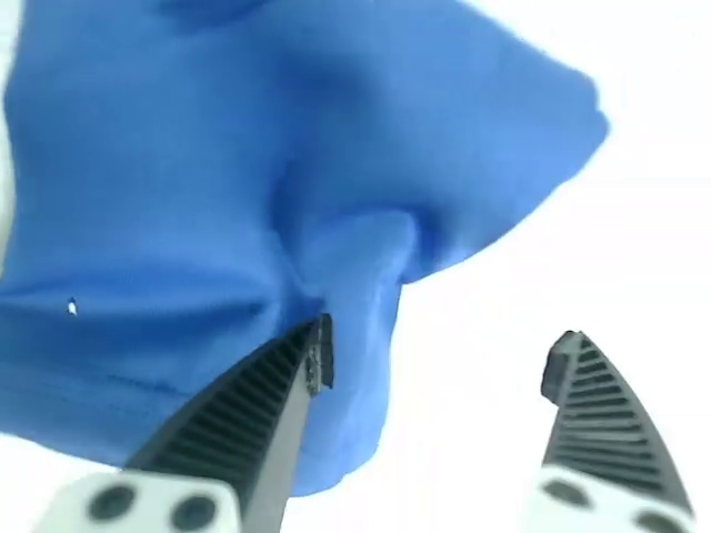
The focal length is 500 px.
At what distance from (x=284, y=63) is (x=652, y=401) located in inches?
7.32

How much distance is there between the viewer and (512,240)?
0.17 metres

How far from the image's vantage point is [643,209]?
16.8 cm

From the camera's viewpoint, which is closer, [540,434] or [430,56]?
[430,56]

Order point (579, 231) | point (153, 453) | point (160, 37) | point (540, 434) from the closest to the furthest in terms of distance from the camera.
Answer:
point (153, 453) < point (160, 37) < point (579, 231) < point (540, 434)

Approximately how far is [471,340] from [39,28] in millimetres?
165

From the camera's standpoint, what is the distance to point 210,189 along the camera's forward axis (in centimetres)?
15.3

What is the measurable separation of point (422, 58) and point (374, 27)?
16 mm

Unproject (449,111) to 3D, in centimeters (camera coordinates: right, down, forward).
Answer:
(2.3, -4.5, 14.5)

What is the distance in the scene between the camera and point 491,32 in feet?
0.47

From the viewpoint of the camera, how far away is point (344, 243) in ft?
0.52

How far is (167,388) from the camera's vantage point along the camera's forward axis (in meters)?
0.17

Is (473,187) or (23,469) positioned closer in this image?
(473,187)

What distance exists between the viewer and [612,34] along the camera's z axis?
14.6 cm

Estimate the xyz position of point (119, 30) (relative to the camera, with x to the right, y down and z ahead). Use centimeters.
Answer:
(-6.8, -6.4, 13.6)

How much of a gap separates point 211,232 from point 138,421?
6.6cm

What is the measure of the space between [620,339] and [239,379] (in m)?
0.15

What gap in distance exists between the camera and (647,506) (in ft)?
0.23

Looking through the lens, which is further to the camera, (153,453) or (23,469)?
(23,469)

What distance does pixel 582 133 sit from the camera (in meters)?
0.16

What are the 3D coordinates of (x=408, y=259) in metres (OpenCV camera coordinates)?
(0.013, -0.002, 0.162)

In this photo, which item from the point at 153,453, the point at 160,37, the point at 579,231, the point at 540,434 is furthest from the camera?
the point at 540,434

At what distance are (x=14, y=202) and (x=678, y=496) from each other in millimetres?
181
